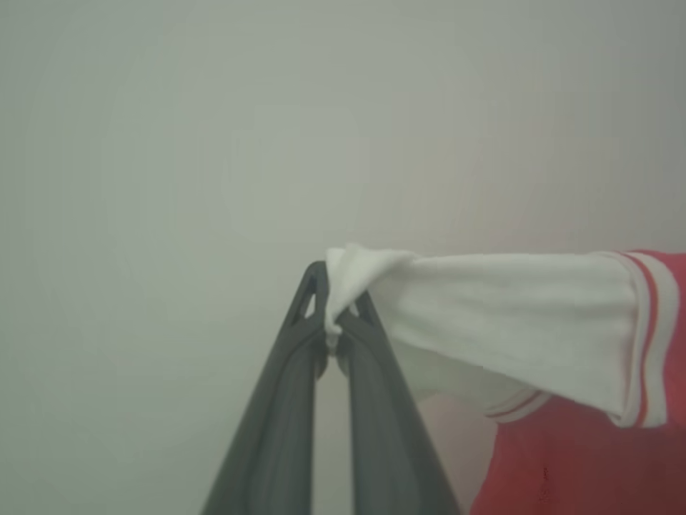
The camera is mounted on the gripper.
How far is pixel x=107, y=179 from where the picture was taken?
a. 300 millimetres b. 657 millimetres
a. 300 millimetres
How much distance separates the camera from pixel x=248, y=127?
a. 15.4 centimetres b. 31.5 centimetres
b. 31.5 centimetres
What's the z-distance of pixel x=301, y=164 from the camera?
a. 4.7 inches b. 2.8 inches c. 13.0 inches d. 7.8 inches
c. 13.0 inches
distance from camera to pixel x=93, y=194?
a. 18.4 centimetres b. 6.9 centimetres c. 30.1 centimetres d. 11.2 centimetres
c. 30.1 centimetres
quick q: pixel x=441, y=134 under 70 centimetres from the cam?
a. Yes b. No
a. Yes
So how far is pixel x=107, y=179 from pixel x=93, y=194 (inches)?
0.7 inches
